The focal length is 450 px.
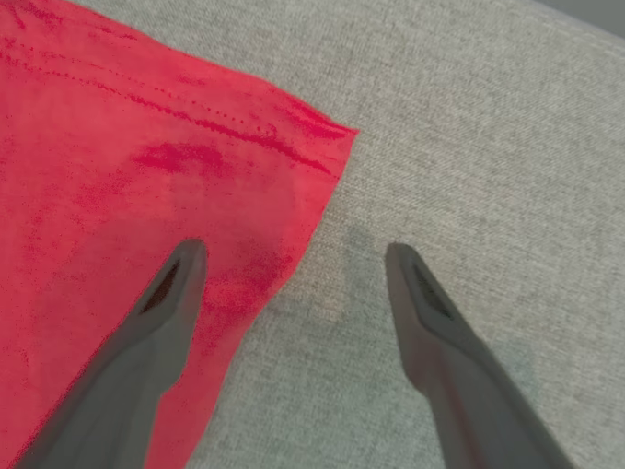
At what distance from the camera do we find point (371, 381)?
0.442 feet

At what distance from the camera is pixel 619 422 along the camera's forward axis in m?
0.15

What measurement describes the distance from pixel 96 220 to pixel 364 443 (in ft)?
0.33

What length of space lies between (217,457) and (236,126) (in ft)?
0.31

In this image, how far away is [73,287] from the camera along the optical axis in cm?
12.1

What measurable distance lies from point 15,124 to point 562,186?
16.4 cm

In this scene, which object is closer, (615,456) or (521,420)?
(521,420)

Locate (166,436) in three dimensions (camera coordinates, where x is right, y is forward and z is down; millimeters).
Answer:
(-41, 125, 56)

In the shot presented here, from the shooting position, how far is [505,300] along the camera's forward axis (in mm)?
141

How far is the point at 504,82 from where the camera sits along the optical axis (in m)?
0.14

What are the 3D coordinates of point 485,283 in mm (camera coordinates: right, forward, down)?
(51, 140, 14)

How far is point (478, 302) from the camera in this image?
5.51 inches

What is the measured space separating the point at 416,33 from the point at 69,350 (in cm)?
13.8

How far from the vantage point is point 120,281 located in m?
0.12

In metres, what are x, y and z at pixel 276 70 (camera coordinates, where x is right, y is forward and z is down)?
(-0.011, 0.130, -0.048)

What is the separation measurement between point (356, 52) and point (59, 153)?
0.301 feet

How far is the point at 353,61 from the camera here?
135 millimetres

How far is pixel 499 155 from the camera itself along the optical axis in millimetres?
142

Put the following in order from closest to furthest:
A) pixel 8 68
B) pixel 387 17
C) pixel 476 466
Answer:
pixel 476 466, pixel 8 68, pixel 387 17

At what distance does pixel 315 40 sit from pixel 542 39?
75mm

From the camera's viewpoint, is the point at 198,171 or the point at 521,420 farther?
the point at 198,171

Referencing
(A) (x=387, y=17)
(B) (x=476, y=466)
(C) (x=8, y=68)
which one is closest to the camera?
(B) (x=476, y=466)

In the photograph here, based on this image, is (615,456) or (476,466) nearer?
(476,466)
